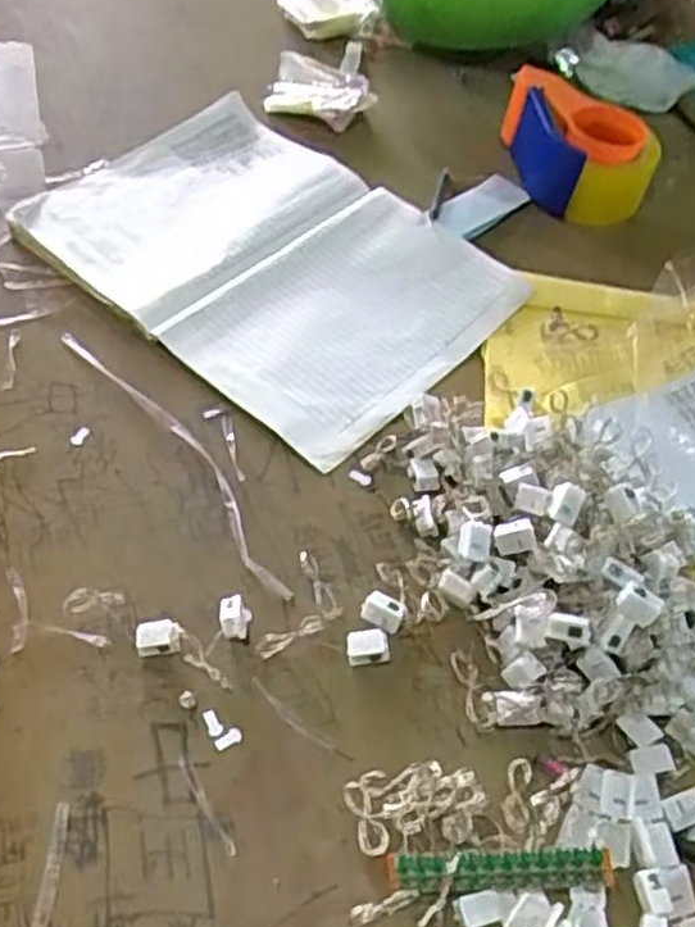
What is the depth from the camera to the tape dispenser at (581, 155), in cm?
90.0
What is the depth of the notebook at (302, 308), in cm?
80.4
